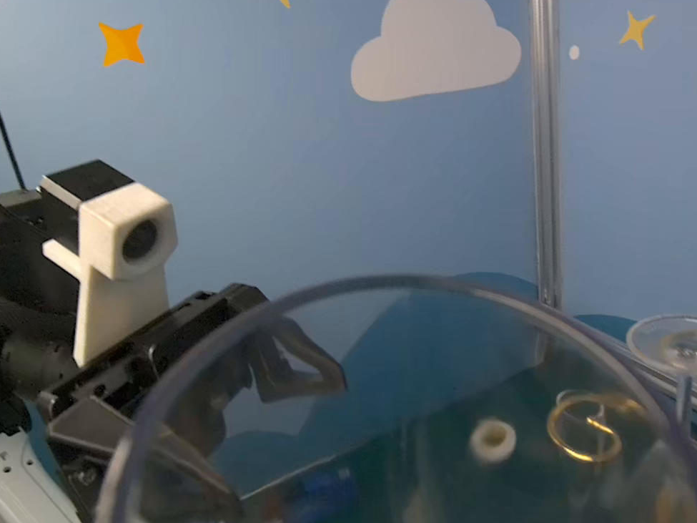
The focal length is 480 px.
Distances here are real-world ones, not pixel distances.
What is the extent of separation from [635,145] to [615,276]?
0.212 m

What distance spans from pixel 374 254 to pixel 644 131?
0.448m

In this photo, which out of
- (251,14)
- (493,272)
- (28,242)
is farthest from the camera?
(493,272)

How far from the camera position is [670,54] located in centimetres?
62.4

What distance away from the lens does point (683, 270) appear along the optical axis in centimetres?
67.2

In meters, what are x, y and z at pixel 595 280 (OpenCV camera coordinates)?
(0.455, 0.033, 0.841)

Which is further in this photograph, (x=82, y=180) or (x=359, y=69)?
(x=359, y=69)

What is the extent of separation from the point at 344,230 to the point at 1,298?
552mm

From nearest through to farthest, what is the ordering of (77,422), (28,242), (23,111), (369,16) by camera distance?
1. (77,422)
2. (28,242)
3. (23,111)
4. (369,16)

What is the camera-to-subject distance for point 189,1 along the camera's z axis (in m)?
0.655

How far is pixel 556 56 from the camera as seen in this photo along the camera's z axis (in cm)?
81.4

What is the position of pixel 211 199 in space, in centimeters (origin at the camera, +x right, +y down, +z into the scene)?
(-19.1, -8.3, 71.5)

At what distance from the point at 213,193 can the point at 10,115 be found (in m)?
0.243

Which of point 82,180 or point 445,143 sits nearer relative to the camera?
point 82,180

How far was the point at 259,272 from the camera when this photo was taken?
0.760 meters

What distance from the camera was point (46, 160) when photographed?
64.3cm

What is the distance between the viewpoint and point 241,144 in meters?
0.713

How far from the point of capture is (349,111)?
2.472 ft

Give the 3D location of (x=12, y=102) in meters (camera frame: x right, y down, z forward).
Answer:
(-0.398, -0.176, 0.620)

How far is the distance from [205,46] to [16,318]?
19.27 inches

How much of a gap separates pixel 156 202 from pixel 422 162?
2.127ft

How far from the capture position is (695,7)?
57.9 cm

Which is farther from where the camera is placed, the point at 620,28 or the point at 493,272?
the point at 493,272
